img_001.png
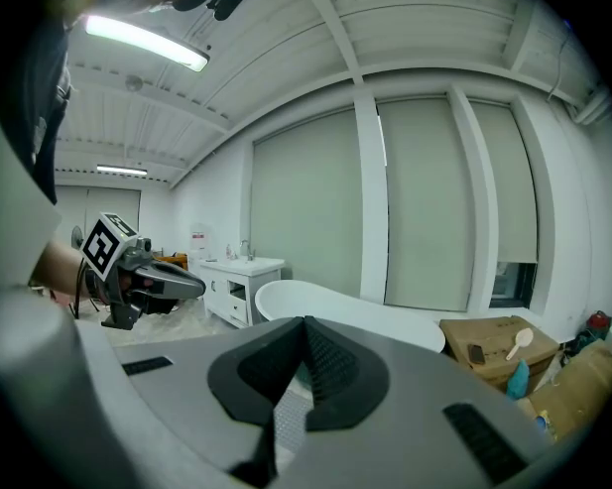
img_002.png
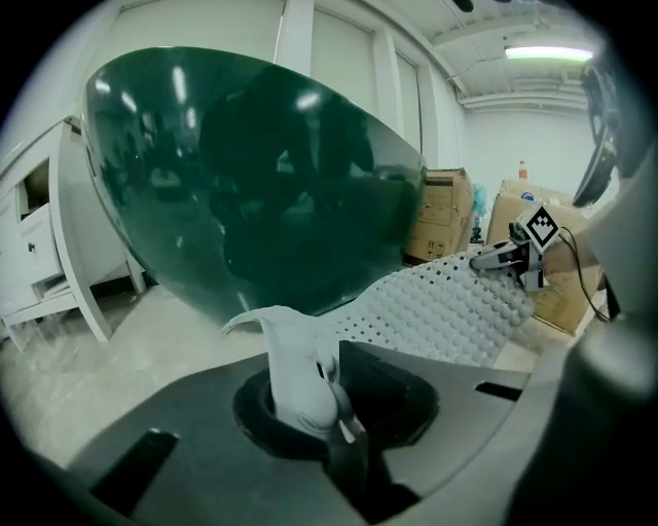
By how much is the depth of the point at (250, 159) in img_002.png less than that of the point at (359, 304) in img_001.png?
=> 3.1 feet
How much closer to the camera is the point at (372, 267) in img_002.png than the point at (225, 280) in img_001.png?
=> 2.8 feet
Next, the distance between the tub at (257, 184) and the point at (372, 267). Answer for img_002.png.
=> 1.4 feet
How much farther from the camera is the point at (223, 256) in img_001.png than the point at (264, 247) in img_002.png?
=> 6.3 feet
